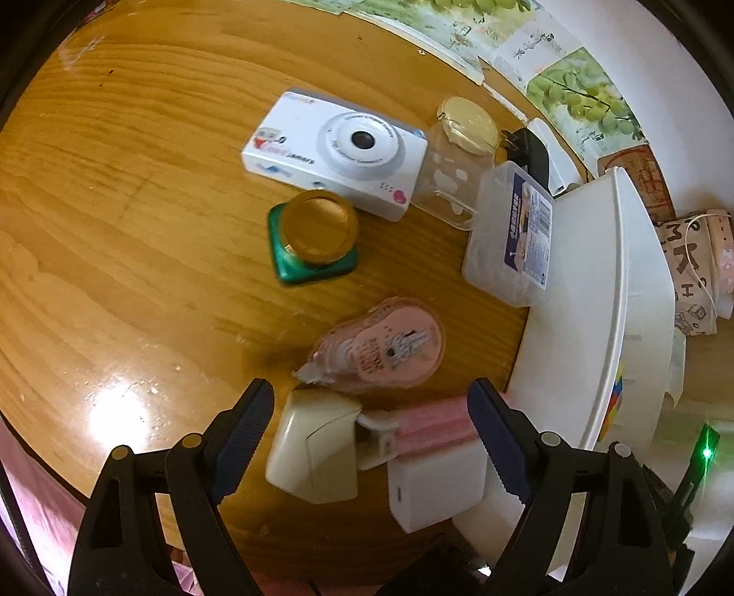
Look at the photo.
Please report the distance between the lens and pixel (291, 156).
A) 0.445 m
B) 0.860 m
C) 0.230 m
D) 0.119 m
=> D
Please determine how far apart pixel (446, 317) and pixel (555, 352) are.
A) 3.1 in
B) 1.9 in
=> A
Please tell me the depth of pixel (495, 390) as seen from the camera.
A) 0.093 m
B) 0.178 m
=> A
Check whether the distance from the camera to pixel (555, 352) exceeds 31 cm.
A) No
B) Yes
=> A
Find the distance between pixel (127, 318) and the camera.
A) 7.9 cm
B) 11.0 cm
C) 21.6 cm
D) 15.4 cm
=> B
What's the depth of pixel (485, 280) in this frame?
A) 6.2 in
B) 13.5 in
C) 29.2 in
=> A
